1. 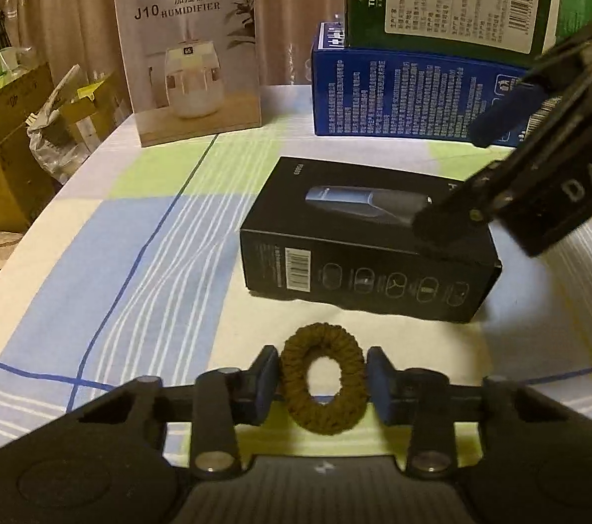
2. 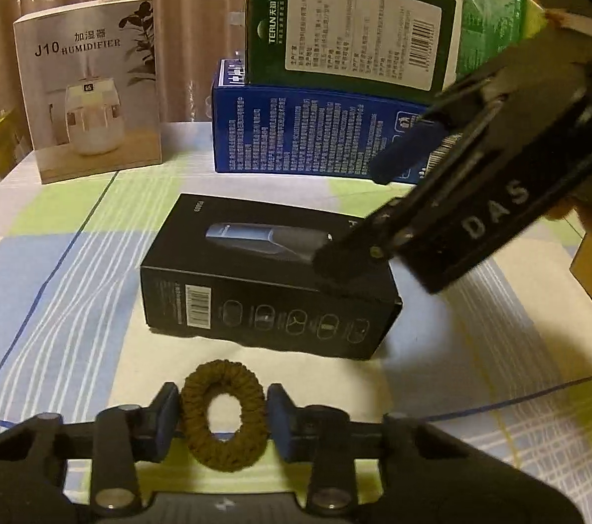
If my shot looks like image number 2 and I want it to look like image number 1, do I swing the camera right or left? Left
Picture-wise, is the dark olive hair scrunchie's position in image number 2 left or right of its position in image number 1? Left
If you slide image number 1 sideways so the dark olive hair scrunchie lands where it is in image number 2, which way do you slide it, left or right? Left
